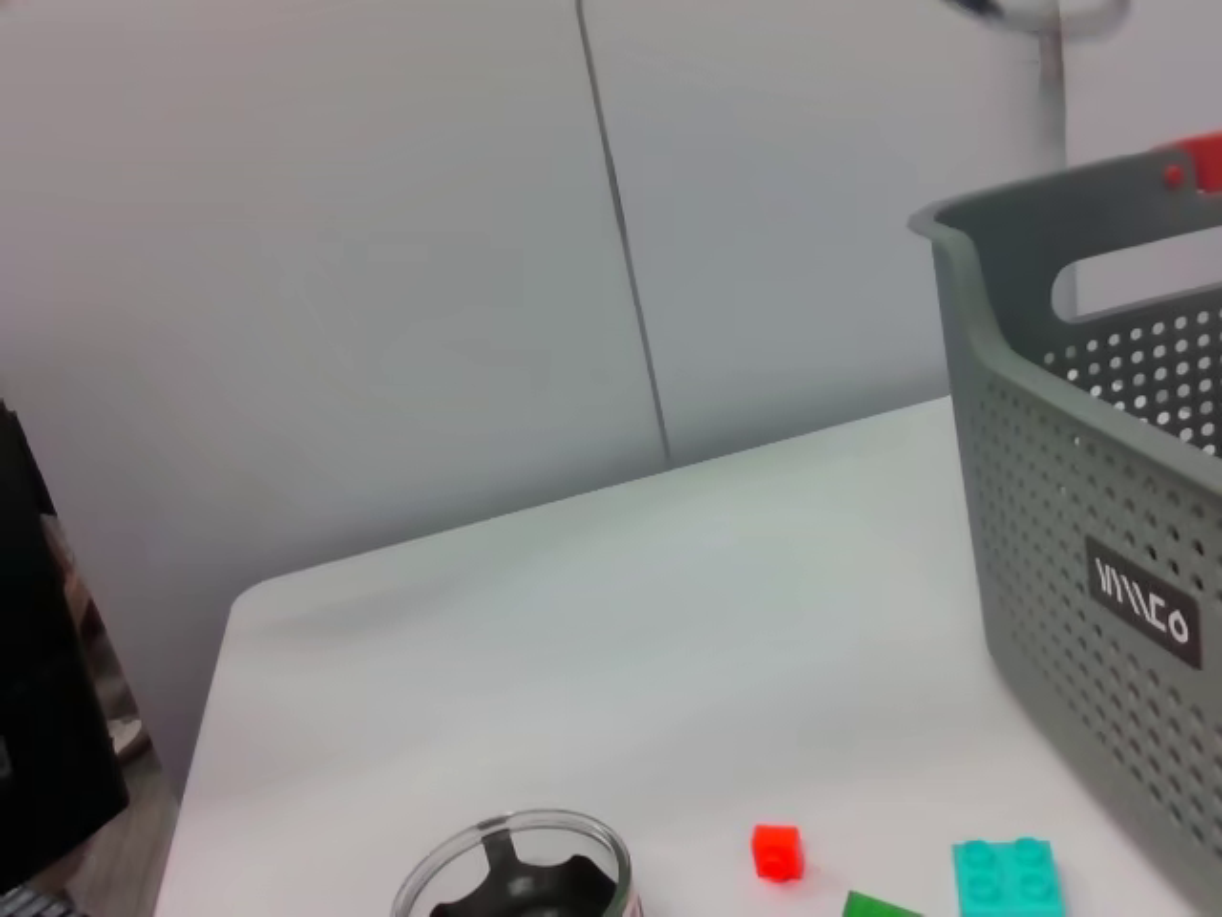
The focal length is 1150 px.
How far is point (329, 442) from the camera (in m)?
0.772
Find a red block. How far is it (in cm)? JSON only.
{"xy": [774, 841], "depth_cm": 40.4}
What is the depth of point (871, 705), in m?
0.492
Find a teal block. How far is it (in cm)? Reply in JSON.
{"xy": [1007, 879], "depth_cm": 37.5}
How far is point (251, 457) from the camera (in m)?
0.766
